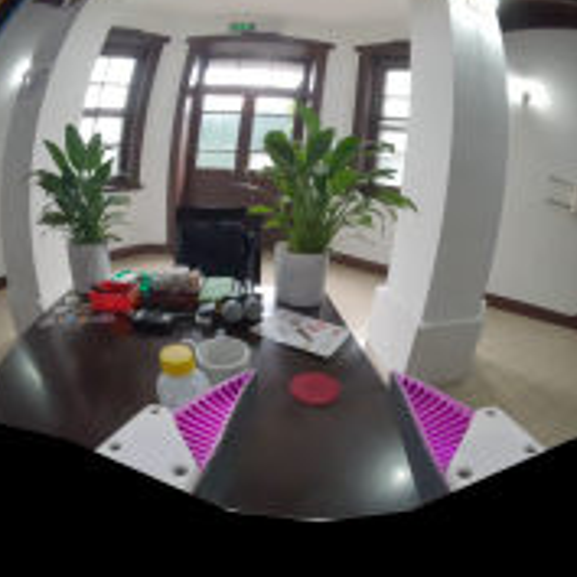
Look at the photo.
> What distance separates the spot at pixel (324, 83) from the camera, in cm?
287.3 cm from the camera.
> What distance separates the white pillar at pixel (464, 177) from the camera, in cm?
105.4 cm from the camera.
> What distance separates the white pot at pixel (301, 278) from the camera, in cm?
77.6 cm from the camera.
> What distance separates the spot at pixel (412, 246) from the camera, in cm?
137.7 cm from the camera.
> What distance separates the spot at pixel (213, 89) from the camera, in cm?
306.0 cm from the camera.
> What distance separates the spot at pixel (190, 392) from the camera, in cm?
28.9 cm from the camera.
